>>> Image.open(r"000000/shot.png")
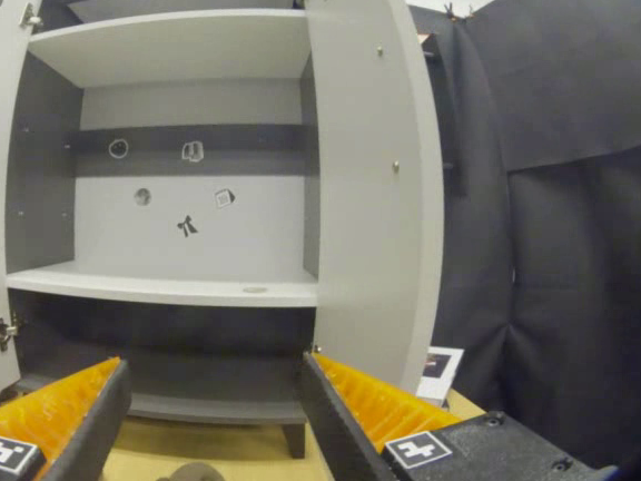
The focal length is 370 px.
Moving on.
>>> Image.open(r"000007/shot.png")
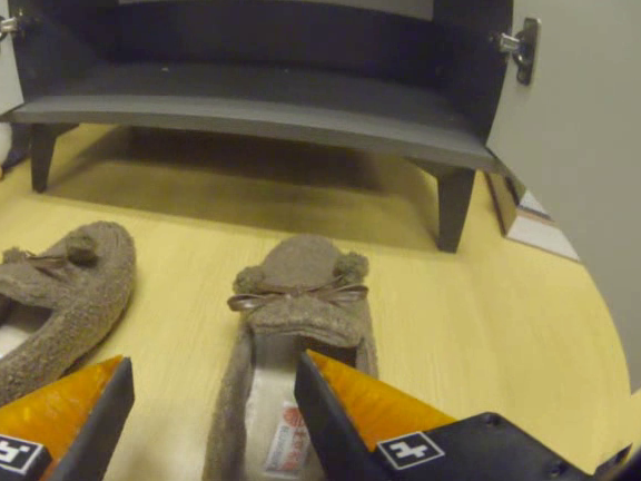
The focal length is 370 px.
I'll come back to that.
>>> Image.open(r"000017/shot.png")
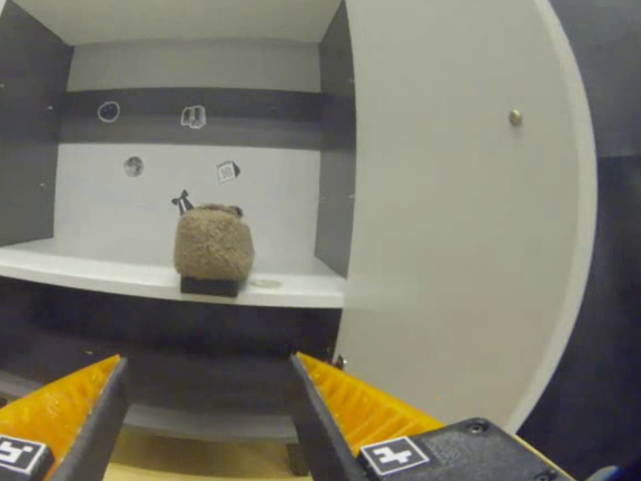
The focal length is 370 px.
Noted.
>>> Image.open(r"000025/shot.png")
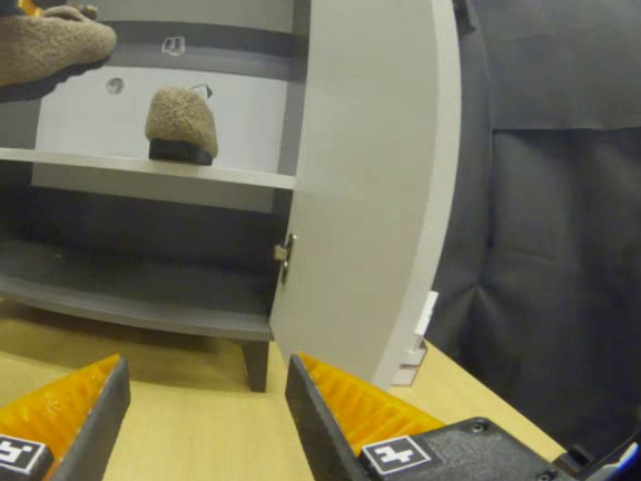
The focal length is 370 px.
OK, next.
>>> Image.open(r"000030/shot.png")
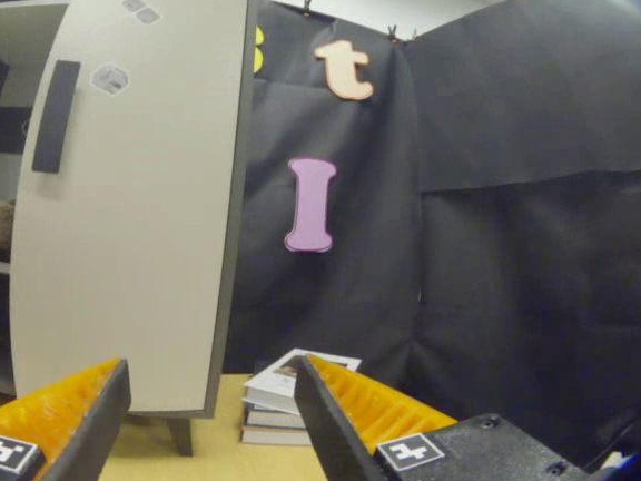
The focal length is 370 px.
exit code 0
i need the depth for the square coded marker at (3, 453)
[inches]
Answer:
Approximately 1.8 in
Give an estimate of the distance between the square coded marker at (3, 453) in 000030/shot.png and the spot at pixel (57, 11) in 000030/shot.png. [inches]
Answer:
Approximately 25.1 in
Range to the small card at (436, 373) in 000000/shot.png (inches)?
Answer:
Approximately 24.9 in
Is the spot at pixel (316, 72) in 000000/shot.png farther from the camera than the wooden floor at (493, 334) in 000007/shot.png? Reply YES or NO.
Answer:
YES
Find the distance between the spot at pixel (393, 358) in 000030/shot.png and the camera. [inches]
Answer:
Approximately 46.7 in
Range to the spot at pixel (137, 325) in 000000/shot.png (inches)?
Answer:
Approximately 24.6 in
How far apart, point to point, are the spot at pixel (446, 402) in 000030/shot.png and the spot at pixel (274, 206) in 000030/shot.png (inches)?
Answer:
Approximately 37.1 in
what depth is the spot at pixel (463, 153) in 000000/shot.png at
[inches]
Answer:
Approximately 41.7 in
